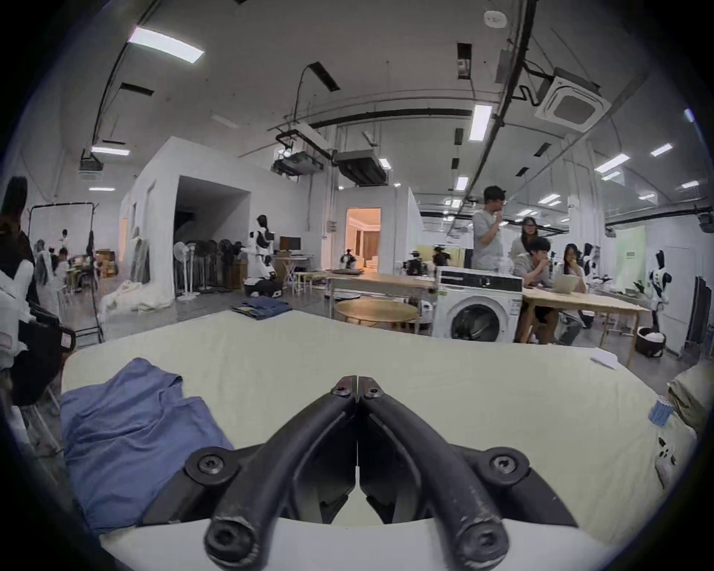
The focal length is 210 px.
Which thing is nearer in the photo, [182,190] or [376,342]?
[376,342]

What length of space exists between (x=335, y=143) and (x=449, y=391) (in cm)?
677.1

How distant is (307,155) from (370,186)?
2237 millimetres

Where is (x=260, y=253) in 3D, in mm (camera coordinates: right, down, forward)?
(-1763, -590, 3588)

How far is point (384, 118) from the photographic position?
16.648 ft

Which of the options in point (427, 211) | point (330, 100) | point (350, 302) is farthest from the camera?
point (427, 211)

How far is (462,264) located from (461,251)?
52.8 cm

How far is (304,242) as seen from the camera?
6.269 meters

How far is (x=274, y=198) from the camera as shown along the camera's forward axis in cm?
514.5

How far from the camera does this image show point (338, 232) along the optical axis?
6.719 metres

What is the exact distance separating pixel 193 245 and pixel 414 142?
24.326 ft

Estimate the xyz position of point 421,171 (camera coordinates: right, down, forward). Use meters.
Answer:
(2.735, -4.873, 7.908)

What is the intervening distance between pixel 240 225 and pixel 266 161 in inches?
87.45

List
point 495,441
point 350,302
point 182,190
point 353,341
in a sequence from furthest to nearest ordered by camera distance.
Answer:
point 182,190 → point 350,302 → point 353,341 → point 495,441

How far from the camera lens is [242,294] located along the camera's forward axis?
3900 millimetres

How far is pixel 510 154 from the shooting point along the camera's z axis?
5.430 metres

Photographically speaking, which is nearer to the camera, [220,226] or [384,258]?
[220,226]

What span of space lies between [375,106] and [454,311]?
18.476 feet

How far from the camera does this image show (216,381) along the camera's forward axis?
0.420 m

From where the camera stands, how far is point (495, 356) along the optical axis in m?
0.660

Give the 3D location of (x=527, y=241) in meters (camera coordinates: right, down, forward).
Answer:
(2.124, -0.553, 2.031)

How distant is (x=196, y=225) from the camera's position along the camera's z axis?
5.059 metres

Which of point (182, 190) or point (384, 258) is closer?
point (182, 190)
